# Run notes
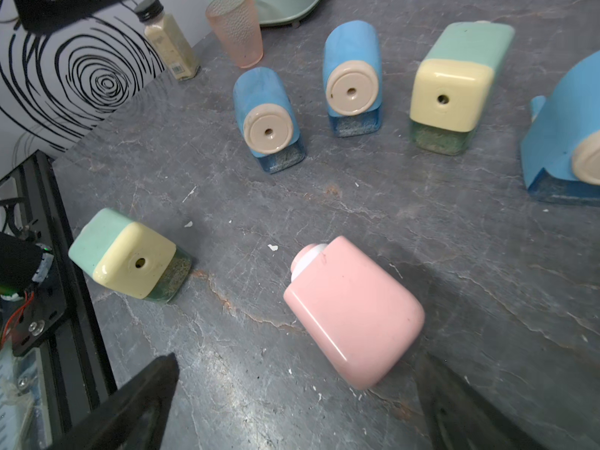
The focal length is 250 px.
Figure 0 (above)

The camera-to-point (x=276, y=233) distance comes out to 25.9 centimetres.
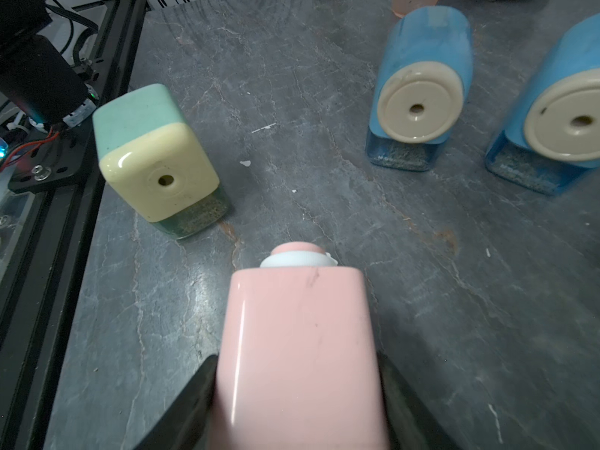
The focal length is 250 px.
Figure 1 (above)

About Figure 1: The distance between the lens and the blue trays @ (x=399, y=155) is 19.5 centimetres.
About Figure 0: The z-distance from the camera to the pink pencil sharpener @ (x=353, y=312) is 13.1 centimetres.
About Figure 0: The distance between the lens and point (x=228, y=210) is 29.2 centimetres.
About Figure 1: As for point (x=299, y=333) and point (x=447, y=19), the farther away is point (x=447, y=19).
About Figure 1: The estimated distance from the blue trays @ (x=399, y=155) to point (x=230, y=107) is 18.4 centimetres.
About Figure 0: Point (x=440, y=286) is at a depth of 19.7 centimetres.
